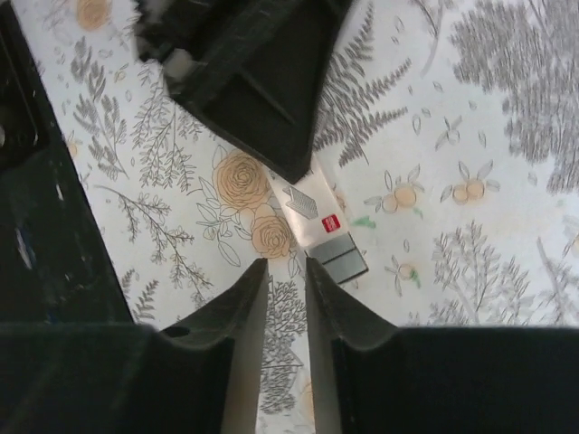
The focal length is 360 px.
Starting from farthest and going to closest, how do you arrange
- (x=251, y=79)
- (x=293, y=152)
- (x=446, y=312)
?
(x=446, y=312) → (x=293, y=152) → (x=251, y=79)

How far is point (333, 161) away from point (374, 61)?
0.063m

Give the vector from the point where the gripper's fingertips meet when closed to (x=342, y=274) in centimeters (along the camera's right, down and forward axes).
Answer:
(3.0, 1.0, 4.8)

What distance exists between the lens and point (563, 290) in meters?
0.181

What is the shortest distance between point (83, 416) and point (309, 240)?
6.75 inches

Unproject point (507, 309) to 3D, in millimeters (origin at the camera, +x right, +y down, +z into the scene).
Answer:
(116, 47, 187)

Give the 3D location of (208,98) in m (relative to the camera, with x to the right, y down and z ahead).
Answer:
(-0.028, -0.043, 0.123)

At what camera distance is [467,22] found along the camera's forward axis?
0.195 meters

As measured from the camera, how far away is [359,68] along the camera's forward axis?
0.687ft

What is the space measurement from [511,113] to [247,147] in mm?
144

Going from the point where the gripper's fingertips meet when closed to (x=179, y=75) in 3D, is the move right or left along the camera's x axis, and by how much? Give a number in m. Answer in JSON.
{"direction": "left", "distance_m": 0.034}

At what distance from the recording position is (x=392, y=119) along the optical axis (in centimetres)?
20.4

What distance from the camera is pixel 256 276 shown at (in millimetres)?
119

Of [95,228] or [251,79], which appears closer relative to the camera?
[251,79]

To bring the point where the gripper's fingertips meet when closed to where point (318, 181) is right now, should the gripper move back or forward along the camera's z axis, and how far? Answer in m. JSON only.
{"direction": "forward", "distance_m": 0.049}

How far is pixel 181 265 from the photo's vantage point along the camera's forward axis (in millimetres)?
235

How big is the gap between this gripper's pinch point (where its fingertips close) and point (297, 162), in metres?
0.057

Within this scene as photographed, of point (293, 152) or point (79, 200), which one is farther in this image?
point (79, 200)

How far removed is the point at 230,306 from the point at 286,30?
0.103 meters

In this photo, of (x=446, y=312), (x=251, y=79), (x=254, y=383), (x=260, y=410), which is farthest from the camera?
(x=260, y=410)

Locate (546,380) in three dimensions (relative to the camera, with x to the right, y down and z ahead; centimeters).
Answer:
(2.3, 1.4, 3.1)

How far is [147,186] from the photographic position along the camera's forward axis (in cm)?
24.3

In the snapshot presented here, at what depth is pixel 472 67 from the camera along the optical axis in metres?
0.194

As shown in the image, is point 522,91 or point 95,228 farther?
point 95,228

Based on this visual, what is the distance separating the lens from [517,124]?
188 mm

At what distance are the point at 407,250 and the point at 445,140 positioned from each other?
6.5cm

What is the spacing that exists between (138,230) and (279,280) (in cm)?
10.5
